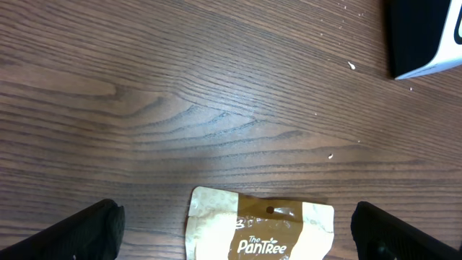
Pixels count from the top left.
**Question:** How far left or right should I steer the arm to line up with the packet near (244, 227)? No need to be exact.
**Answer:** Right 1 centimetre

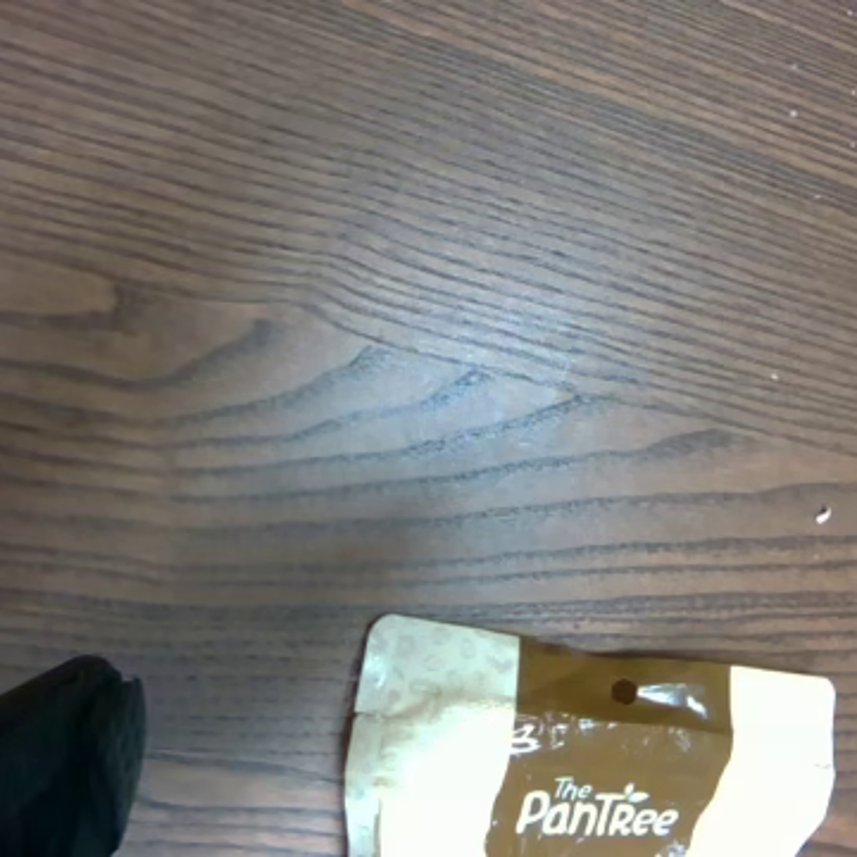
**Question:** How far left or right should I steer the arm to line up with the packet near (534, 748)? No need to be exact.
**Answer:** Right 1 centimetre

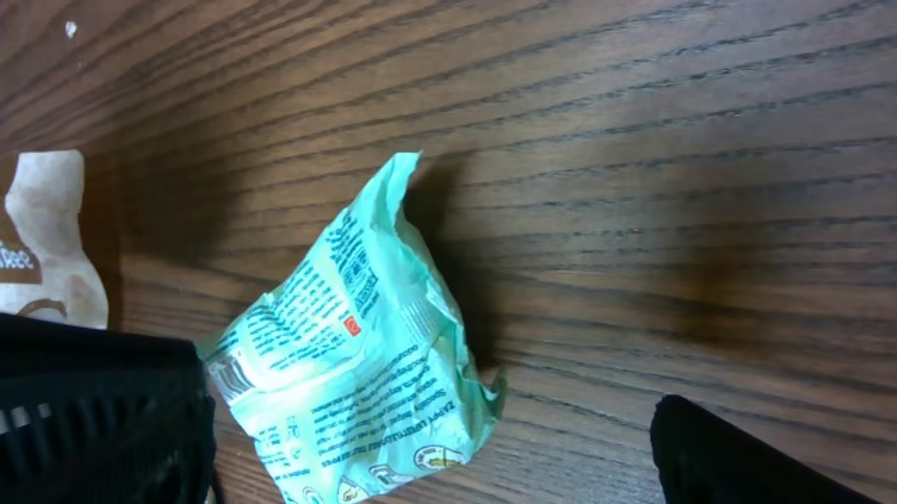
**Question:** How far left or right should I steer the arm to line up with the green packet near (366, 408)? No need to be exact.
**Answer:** Left 2 centimetres

